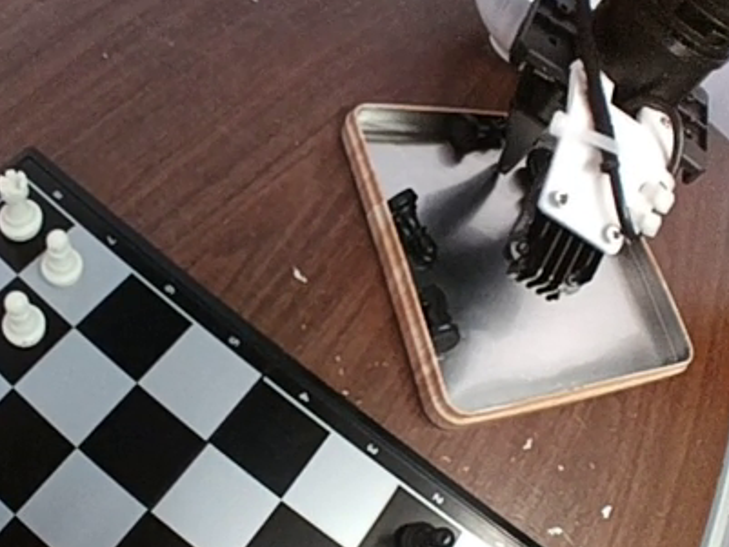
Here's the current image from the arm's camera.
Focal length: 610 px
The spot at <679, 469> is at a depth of 0.284 meters.
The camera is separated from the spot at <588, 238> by 0.219 meters.
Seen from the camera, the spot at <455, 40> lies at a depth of 0.395 meters.
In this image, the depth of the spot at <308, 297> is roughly 0.260 meters.
